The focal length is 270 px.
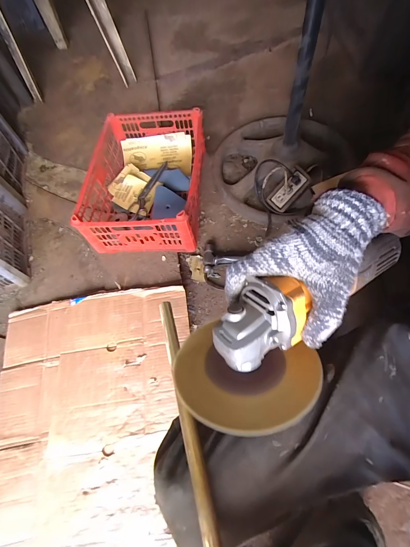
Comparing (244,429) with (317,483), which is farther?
(317,483)

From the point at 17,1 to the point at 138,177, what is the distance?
118.8cm

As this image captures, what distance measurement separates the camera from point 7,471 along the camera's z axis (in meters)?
0.57

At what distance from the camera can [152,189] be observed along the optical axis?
2.818 feet

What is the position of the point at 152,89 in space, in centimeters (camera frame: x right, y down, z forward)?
(-20.9, -73.3, 108.6)

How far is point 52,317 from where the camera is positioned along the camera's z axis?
2.366ft

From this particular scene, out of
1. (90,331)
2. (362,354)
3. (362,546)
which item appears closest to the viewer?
(362,354)

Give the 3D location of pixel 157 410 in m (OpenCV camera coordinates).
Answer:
(-0.106, 0.303, 0.602)

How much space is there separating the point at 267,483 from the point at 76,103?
52.19 inches

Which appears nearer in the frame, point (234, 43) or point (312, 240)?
point (312, 240)

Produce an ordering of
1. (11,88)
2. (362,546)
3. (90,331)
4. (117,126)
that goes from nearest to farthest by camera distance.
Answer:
(362,546) → (90,331) → (117,126) → (11,88)

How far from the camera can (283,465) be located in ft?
0.86

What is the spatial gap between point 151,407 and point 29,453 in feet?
0.89

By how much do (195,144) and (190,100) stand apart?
380 mm

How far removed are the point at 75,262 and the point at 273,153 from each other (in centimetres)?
68.0

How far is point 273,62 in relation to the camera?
3.752ft

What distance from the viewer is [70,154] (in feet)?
3.22

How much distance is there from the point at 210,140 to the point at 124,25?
587mm

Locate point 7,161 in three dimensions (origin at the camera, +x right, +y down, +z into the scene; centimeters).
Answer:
(-63.3, -35.9, 87.4)

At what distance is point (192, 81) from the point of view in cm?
115.1

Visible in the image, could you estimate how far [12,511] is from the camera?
542mm

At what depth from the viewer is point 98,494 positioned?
21.30 inches
